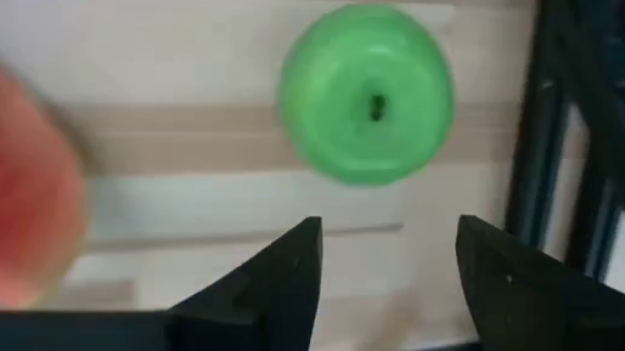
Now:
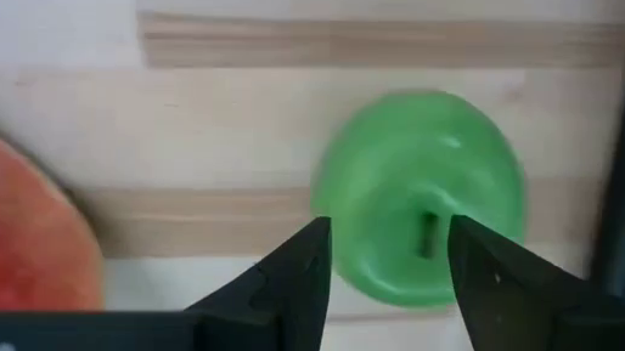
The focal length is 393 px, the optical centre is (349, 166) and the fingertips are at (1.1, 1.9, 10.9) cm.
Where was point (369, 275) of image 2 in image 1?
[331, 158]
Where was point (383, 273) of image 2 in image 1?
[343, 150]
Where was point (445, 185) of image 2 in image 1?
[391, 73]
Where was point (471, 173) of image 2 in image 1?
[412, 67]
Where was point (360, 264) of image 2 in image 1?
[323, 149]
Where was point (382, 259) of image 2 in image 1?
[341, 138]
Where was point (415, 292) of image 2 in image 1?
[374, 166]
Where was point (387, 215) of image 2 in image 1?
[345, 97]
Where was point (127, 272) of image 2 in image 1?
[106, 193]
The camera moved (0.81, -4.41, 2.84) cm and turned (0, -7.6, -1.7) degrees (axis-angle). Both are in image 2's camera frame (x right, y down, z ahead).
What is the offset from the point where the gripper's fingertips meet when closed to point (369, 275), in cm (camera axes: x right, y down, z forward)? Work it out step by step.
Match in image 1: (331, 158)
Lens distortion: small
Corrected for the turn = (331, 158) rotated by (0, 7.6, 1.7) degrees = (383, 158)
Disparity in y = 158 - 275 = -117 px
Pixels from centre = 158 - 166 = -8 px
Depth = (focal length * move down - pixels from centre * move ahead) / disparity = (393 * (-4.41) - (-8) * 2.84) / (-117) = (-1733.13 - (-22.72)) / (-117) = -1710.41 / (-117) = 14.6 cm
Right of the camera = (x - centre x) * depth / focal length = (369 - 349) * 14.6 / 393 = 0.7 cm
Down from the camera = (y - centre y) * depth / focal length = (275 - 166) * 14.6 / 393 = 4.0 cm
From the fingertips = (right, down, depth) - fingertips = (0.7, 4.0, 14.6) - (1.1, 1.9, 10.9) = (-0.4, 2.1, 3.7) cm
Would the fingertips close on that exact spot? no
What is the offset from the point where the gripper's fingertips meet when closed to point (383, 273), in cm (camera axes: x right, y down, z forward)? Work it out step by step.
Match in image 1: (343, 150)
Lens distortion: small
Corrected for the turn = (343, 150) rotated by (0, 7.6, 1.7) degrees = (396, 150)
Disparity in y = 150 - 273 = -123 px
Pixels from centre = 150 - 166 = -16 px
Depth = (focal length * move down - pixels from centre * move ahead) / disparity = (393 * (-4.41) - (-16) * 2.84) / (-123) = (-1733.13 - (-45.44)) / (-123) = -1687.69 / (-123) = 13.7 cm
Right of the camera = (x - centre x) * depth / focal length = (383 - 349) * 13.7 / 393 = 1.2 cm
Down from the camera = (y - centre y) * depth / focal length = (273 - 166) * 13.7 / 393 = 3.7 cm
From the fingertips = (right, down, depth) - fingertips = (1.2, 3.7, 13.7) - (1.1, 1.9, 10.9) = (0.1, 1.8, 2.8) cm
Would the fingertips close on that exact spot? no
